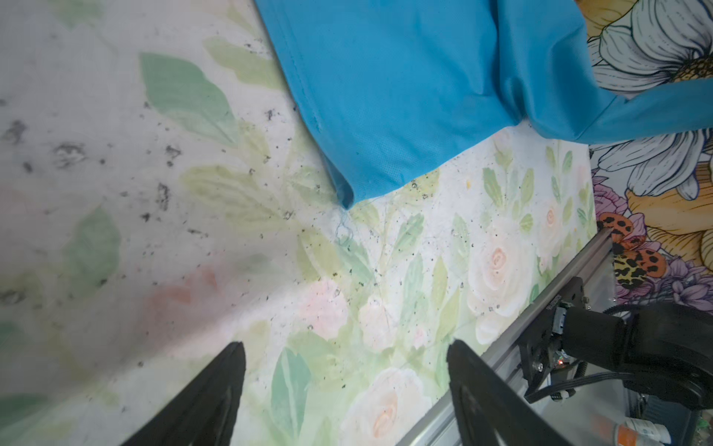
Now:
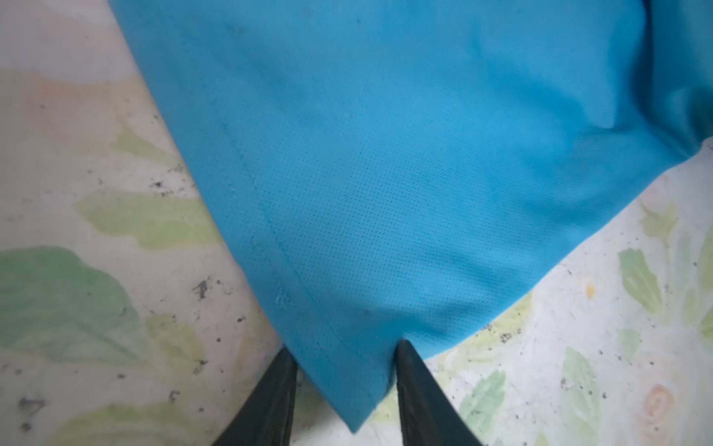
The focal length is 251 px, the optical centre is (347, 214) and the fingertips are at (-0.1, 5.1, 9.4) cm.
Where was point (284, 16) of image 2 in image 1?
out of view
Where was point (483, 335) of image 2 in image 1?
[413, 191]
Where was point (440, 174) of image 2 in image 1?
[396, 92]
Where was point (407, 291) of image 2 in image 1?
[377, 148]
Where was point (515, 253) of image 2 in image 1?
[431, 145]
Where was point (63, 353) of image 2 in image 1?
[192, 126]
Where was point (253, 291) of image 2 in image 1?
[302, 121]
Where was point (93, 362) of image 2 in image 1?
[208, 137]
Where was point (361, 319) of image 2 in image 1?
[354, 155]
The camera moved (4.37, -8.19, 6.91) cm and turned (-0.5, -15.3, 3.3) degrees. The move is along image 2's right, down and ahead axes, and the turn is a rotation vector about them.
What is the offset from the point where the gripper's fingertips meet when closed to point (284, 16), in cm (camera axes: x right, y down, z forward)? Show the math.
Same point in image 1: out of view, so can't triangulate
Depth by eye: about 9.6 cm
Right of the camera: about -2.4 cm
Down from the camera: about -7.1 cm
From the fingertips = (right, down, depth) - fingertips = (-2.4, -7.1, 9.6) - (-0.1, 5.1, 9.4) = (-2.3, -12.2, 0.2) cm
Would the fingertips close on that exact spot? no
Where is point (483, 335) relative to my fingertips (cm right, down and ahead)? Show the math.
Same point in image 1: (413, 191)
Lens distortion: small
Corrected for the turn = (413, 191) rotated by (0.5, 15.3, -3.3) degrees = (490, 180)
Parallax in y = 180 - 335 = -155 px
Pixels from centre = 180 - 214 = -34 px
Depth = (focal length * move down - pixels from centre * move ahead) / parallax = (251 * (-8.19) - (-34) * 6.91) / (-155) = (-2055.69 - (-234.94)) / (-155) = -1820.75 / (-155) = 11.7 cm
Right of the camera: about 6.4 cm
Down from the camera: about 5.3 cm
From the fingertips = (right, down, depth) - fingertips = (6.4, 5.3, 11.7) - (-0.1, 5.1, 9.4) = (6.5, 0.2, 2.3) cm
Would the fingertips close on that exact spot? no
